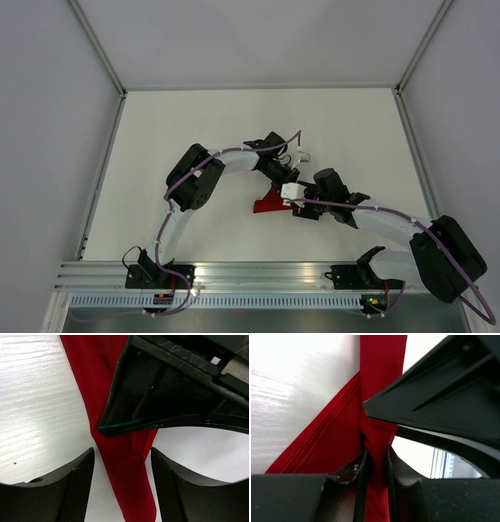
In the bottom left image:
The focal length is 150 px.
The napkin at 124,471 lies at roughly 14.7 cm from the camera.
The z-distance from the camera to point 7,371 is 11.8 cm.
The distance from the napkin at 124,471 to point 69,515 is 7.4 cm.
